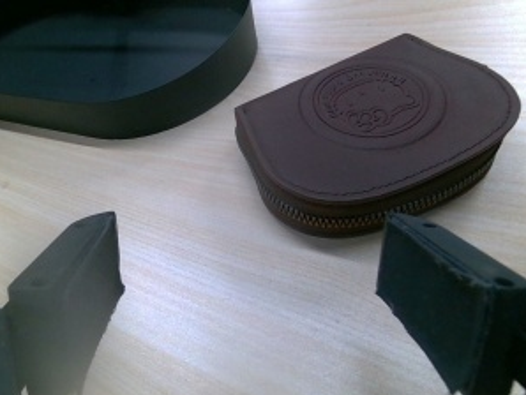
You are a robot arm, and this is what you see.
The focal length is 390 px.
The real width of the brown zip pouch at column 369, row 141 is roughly 11 centimeters.
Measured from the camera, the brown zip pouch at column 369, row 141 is 15 centimeters away.
